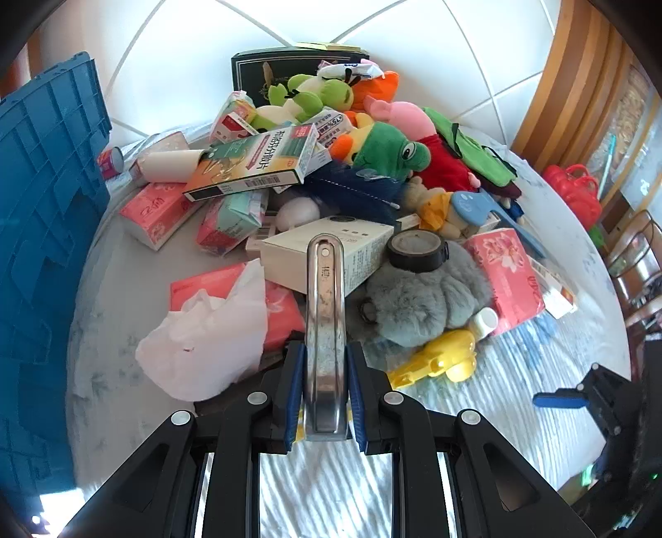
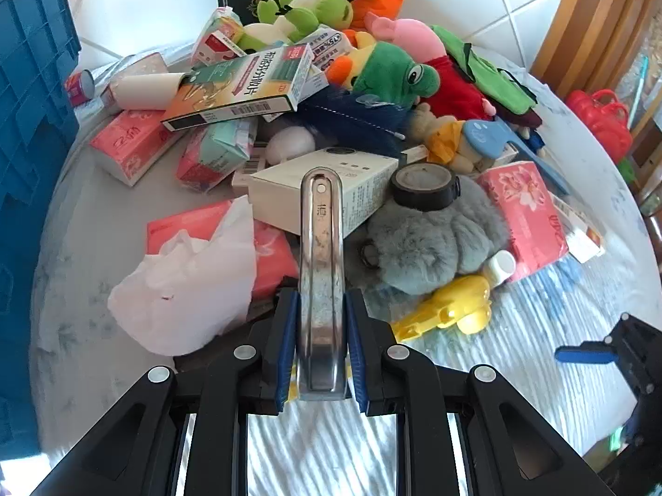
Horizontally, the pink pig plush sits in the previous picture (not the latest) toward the right.
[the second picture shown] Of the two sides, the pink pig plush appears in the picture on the right.
